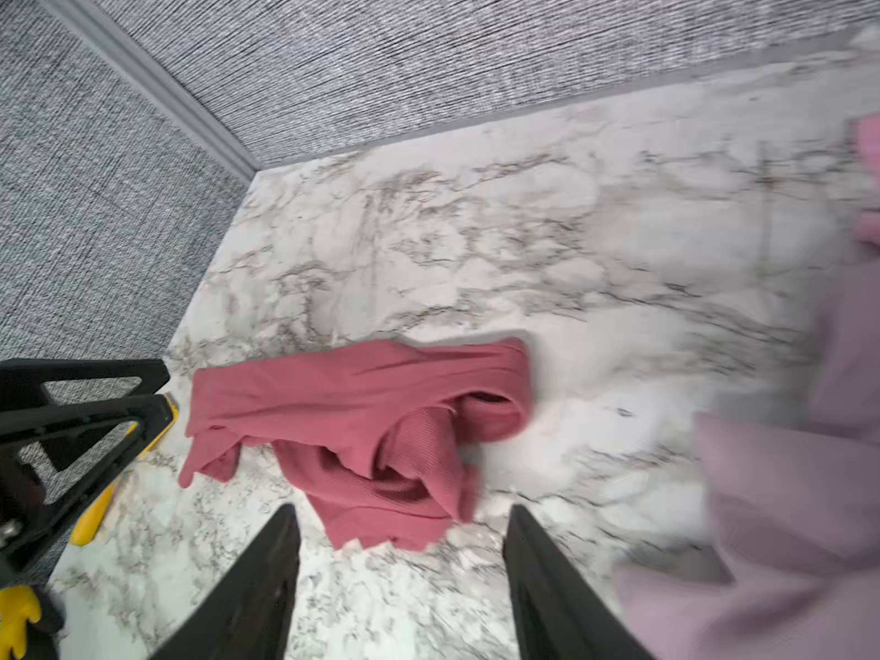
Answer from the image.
> left or right to line up w/ the dark dusty-rose cloth at (365,415)?
(1) left
(2) right
1
> The dark dusty-rose cloth at (365,415) — how far ahead of the fingertips along the approach axis?
(1) 16.6 centimetres
(2) 10.9 centimetres
(3) 4.7 centimetres
(4) 7.2 centimetres
1
